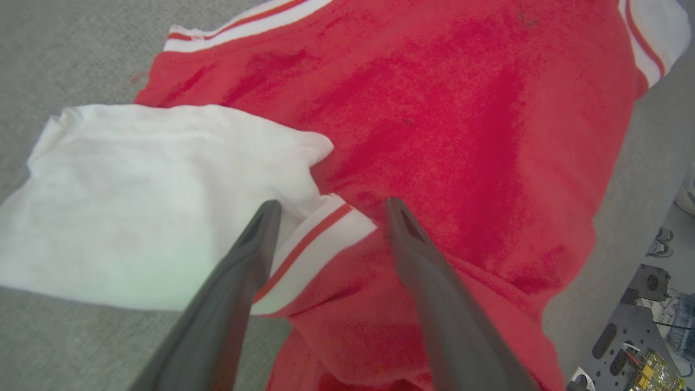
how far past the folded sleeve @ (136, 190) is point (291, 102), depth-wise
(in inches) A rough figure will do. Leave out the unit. 1
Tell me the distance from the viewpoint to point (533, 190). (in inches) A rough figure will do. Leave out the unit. 5
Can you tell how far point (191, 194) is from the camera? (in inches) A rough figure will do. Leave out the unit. 4
